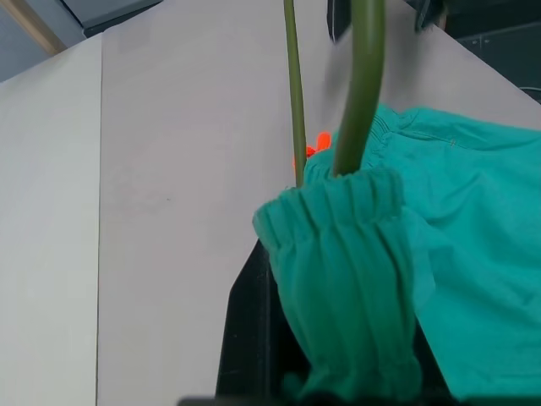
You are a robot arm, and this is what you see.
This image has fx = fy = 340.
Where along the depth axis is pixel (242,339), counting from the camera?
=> Roughly 6.2 cm.
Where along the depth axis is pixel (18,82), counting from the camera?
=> Roughly 57.4 cm.
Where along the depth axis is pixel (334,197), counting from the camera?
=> Roughly 6.1 cm.
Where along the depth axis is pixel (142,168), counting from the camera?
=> Roughly 35.6 cm.
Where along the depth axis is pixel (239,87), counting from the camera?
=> Roughly 36.9 cm.
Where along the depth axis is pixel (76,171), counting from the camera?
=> Roughly 39.1 cm.
